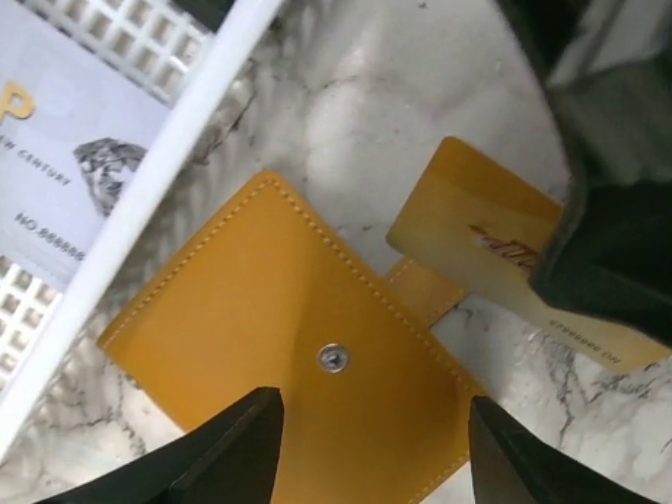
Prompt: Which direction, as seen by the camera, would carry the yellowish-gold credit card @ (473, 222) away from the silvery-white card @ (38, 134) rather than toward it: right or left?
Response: right

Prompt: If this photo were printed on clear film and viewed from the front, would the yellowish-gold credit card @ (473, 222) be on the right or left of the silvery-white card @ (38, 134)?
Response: right

